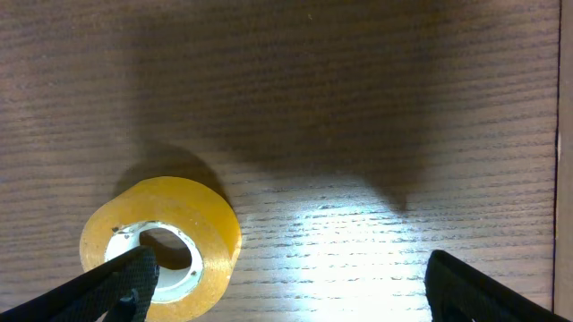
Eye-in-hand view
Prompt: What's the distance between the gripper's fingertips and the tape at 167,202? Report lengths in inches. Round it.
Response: roughly 2 in

